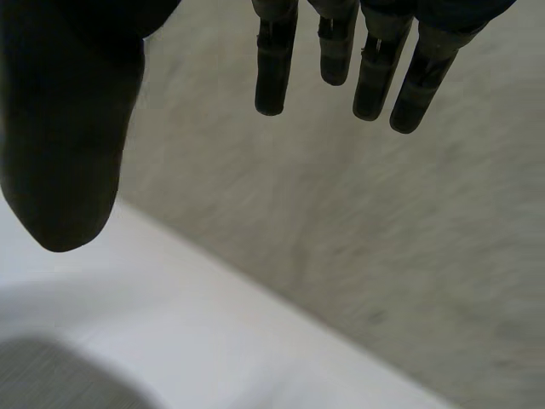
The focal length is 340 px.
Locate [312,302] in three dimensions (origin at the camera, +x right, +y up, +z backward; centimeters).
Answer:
(8.7, -20.2, -67.4)

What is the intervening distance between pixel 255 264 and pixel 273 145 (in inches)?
10.23

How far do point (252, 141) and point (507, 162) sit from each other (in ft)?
1.55

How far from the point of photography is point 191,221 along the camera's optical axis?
803 millimetres

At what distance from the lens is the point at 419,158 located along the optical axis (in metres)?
0.59

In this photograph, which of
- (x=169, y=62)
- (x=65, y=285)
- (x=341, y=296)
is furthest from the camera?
(x=169, y=62)

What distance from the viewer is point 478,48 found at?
0.56m

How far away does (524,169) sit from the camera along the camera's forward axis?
20.84 inches

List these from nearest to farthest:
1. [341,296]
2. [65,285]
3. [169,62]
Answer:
[65,285] → [341,296] → [169,62]

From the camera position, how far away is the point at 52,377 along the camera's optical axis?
34.9 centimetres

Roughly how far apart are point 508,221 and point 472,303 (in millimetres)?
147

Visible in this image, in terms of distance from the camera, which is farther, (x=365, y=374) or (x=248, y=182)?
(x=248, y=182)

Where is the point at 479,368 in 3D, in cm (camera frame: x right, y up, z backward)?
(34.9, -27.7, -55.1)

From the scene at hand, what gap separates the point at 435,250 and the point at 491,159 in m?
0.17

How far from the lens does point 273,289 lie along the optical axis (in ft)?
2.33

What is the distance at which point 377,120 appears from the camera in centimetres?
62.5

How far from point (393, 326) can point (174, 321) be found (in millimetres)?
387

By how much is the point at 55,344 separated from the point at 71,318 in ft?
0.17

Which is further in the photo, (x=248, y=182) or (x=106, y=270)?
(x=248, y=182)

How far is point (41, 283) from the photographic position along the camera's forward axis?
481mm

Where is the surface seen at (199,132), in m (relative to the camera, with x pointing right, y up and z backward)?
(-0.166, 0.164, -0.798)

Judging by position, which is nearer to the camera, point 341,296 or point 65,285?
point 65,285

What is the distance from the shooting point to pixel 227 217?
2.495 feet
